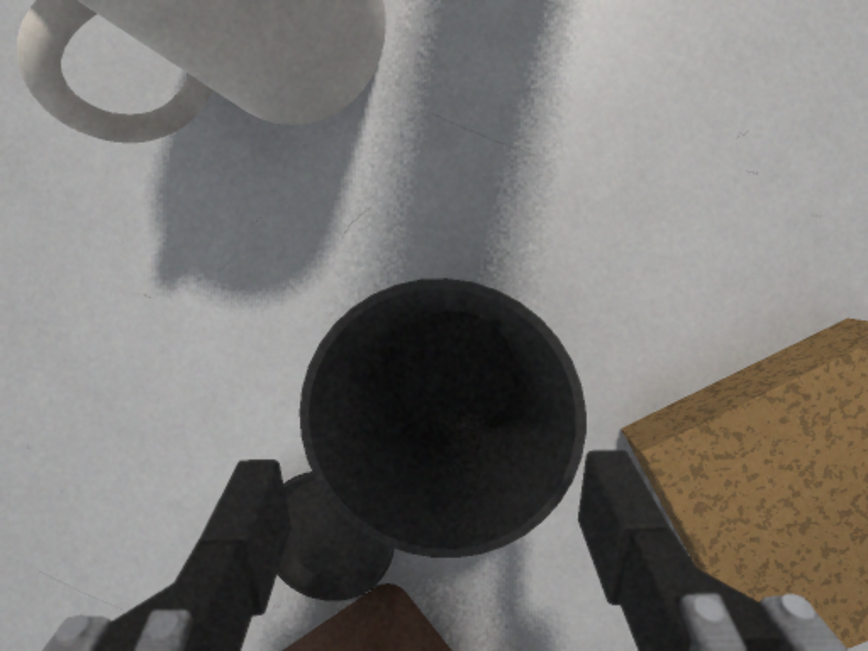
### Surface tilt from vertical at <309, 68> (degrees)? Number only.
0

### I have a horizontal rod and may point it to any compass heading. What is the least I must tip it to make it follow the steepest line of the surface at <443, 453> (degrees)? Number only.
80

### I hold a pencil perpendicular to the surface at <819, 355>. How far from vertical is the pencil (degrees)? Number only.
90

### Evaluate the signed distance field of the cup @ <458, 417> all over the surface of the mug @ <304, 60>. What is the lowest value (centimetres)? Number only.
8.2

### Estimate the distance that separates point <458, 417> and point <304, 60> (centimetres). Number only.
15.4

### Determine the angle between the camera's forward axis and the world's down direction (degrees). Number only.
9

